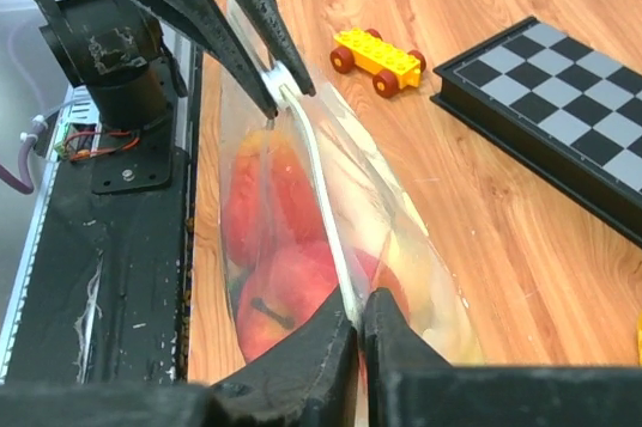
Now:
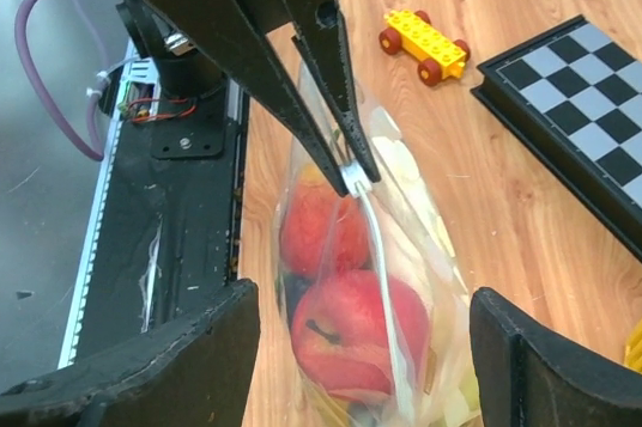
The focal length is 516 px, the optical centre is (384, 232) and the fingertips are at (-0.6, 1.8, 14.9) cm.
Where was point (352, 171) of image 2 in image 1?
[275, 75]
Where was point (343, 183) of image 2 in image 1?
[265, 91]
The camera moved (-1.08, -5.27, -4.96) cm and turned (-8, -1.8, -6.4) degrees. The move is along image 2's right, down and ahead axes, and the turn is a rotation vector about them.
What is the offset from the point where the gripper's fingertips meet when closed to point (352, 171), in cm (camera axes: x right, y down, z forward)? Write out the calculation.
Same point in image 1: (275, 75)
Lens distortion: small
Corrected for the turn = (275, 75) rotated by (8, 1.8, 6.4) degrees = (309, -18)
Shift in y = -18 - 171 = -189 px
Pixels from centre = -18 - 232 = -250 px
Depth = (focal length · move down - pixels from centre · move ahead) / shift = (516 · (-5.27) - (-250) · (-4.96)) / (-189) = (-2719.32 - 1240) / (-189) = -3959.32 / (-189) = 20.9 cm
Right of the camera = (x - centre x) · depth / focal length = (352 - 384) · 20.9 / 516 = -1.3 cm
Down from the camera = (y - centre y) · depth / focal length = (171 - 232) · 20.9 / 516 = -2.5 cm
Offset = (right, down, depth) - fingertips = (-1.3, -2.5, 20.9) - (-0.6, 1.8, 14.9) = (-0.7, -4.3, 6.0) cm
Between the fingers? no
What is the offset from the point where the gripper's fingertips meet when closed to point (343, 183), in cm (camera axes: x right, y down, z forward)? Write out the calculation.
Same point in image 1: (265, 91)
Lens distortion: small
Corrected for the turn = (265, 91) rotated by (8, 1.8, 6.4) degrees = (298, -1)
Shift in y = -1 - 183 = -184 px
Pixels from centre = -1 - 232 = -233 px
Depth = (focal length · move down - pixels from centre · move ahead) / shift = (516 · (-5.27) - (-233) · (-4.96)) / (-184) = (-2719.32 - 1155.68) / (-184) = -3875 / (-184) = 21.1 cm
Right of the camera = (x - centre x) · depth / focal length = (343 - 384) · 21.1 / 516 = -1.7 cm
Down from the camera = (y - centre y) · depth / focal length = (183 - 232) · 21.1 / 516 = -2.0 cm
Offset = (right, down, depth) - fingertips = (-1.7, -2.0, 21.1) - (-0.6, 1.8, 14.9) = (-1.1, -3.8, 6.2) cm
Between the fingers? no
